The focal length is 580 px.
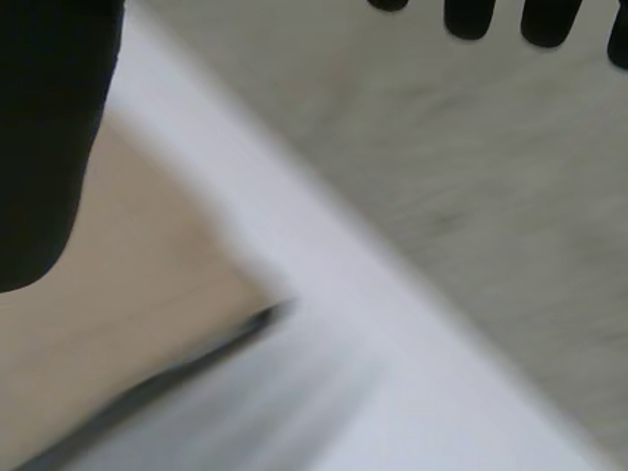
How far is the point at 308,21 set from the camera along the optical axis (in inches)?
24.66

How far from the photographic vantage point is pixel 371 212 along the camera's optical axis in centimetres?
63.8

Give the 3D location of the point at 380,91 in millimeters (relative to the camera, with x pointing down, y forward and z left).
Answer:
(-151, 606, -71)

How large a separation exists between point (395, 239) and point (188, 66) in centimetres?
31.7

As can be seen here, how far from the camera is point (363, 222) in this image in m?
0.645

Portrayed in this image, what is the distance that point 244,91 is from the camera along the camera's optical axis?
67.9cm

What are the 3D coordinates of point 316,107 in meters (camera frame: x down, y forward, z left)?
(-0.141, 0.643, -0.003)

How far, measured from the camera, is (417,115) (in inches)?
23.36

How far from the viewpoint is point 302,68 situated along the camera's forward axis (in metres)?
0.641

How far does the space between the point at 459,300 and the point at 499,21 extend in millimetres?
285

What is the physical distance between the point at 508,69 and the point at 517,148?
0.077 m

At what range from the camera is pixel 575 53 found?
514 millimetres

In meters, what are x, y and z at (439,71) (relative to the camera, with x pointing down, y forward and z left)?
(-0.165, 0.575, -0.127)

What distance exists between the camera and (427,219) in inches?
24.05

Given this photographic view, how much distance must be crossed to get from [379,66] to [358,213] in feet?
0.522

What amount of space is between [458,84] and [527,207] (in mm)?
141

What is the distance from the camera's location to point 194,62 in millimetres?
700

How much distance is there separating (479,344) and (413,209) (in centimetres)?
16.3
